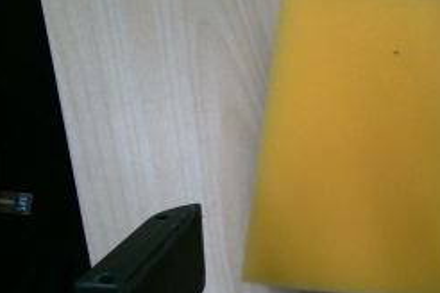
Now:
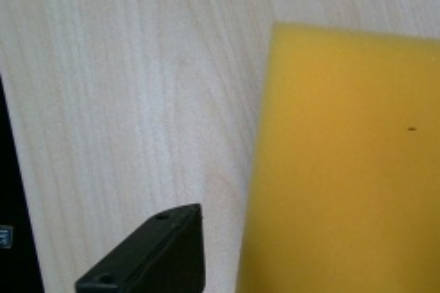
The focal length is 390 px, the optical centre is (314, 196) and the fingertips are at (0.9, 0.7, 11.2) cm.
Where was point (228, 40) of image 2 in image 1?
[242, 4]
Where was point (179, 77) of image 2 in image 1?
[201, 34]
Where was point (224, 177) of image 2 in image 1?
[238, 113]
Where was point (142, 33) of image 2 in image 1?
out of view
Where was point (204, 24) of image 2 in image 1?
out of view
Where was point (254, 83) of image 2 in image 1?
[264, 36]
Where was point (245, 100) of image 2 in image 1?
[257, 49]
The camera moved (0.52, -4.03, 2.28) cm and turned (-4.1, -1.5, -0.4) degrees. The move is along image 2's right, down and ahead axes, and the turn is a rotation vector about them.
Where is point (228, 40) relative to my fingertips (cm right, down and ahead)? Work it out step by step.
In image 1: (242, 4)
Lens distortion: small
With the camera's turn undone = (242, 4) rotated by (4.1, 1.5, 0.4) degrees = (251, -32)
Disparity in y = -32 - 40 = -72 px
Pixels from centre = -32 - 196 = -228 px
Depth = (focal length × move down - pixels from centre × move ahead) / disparity = (390 × (-4.03) - (-228) × 2.28) / (-72) = (-1571.7 - (-519.84)) / (-72) = -1051.86 / (-72) = 14.6 cm
Right of the camera = (x - centre x) × depth / focal length = (228 - 314) × 14.6 / 390 = -3.2 cm
Down from the camera = (y - centre y) × depth / focal length = (40 - 196) × 14.6 / 390 = -5.8 cm
From the fingertips = (right, down, depth) - fingertips = (-3.2, -5.8, 14.6) - (0.9, 0.7, 11.2) = (-4.1, -6.5, 3.4) cm
If I closed now, would that point be between the fingertips? no
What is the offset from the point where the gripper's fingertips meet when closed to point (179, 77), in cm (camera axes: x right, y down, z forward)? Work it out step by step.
In image 1: (201, 34)
Lens distortion: small
With the camera's turn undone = (201, 34) rotated by (4.1, 1.5, 0.4) degrees = (210, 1)
Disparity in y = 1 - 77 = -76 px
Pixels from centre = 1 - 196 = -195 px
Depth = (focal length × move down - pixels from centre × move ahead) / disparity = (390 × (-4.03) - (-195) × 2.28) / (-76) = (-1571.7 - (-444.6)) / (-76) = -1127.1 / (-76) = 14.8 cm
Right of the camera = (x - centre x) × depth / focal length = (179 - 314) × 14.8 / 390 = -5.1 cm
Down from the camera = (y - centre y) × depth / focal length = (77 - 196) × 14.8 / 390 = -4.5 cm
From the fingertips = (right, down, depth) - fingertips = (-5.1, -4.5, 14.8) - (0.9, 0.7, 11.2) = (-6.0, -5.2, 3.6) cm
If I closed now, would that point be between the fingertips? no
